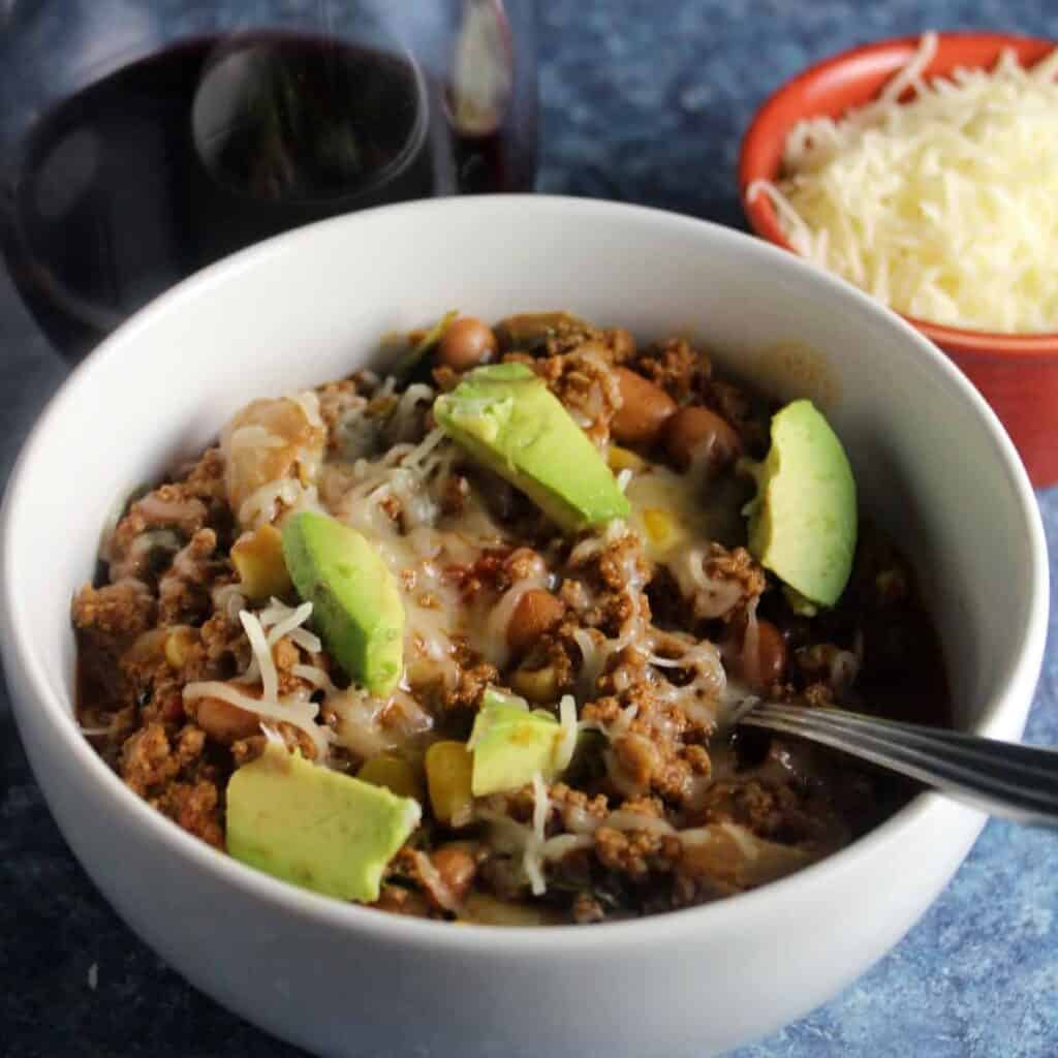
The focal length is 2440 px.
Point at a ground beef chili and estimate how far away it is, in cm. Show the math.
Pixel: (511, 630)
Opposite edges: (86, 586), (942, 701)
Apparent span = √((942 − 86)² + (701 − 586)²) = 864 px
Actual span ≈ 11.5 cm
Distance from the camera = focal length × actual span ÷ apparent span = 2440 × 11.5 ÷ 864 = 32.5 cm
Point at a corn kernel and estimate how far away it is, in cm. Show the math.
Pixel: (449, 782)
Opposite edges: (446, 742), (454, 826)
Apparent span = √((454 − 446)² + (826 − 742)²) = 84 px
Actual span ≈ 1.0 cm
Distance from the camera = focal length × actual span ÷ apparent span = 2440 × 1.0 ÷ 84 = 29.0 cm
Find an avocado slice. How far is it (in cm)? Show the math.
Pixel: (805, 505)
Opposite edges: (797, 400), (811, 601)
Apparent span = √((811 − 797)² + (601 − 400)²) = 201 px
Actual span ≈ 2.8 cm
Distance from the camera = focal length × actual span ÷ apparent span = 2440 × 2.8 ÷ 201 = 34.0 cm
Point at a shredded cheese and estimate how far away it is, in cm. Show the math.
Pixel: (270, 677)
Opposite edges: (247, 610), (318, 761)
Apparent span = √((318 − 247)² + (761 − 610)²) = 167 px
Actual span ≈ 2.1 cm
Distance from the camera = focal length × actual span ÷ apparent span = 2440 × 2.1 ÷ 167 = 30.7 cm
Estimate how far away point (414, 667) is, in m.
0.316
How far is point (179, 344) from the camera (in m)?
0.346
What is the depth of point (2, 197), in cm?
39.2
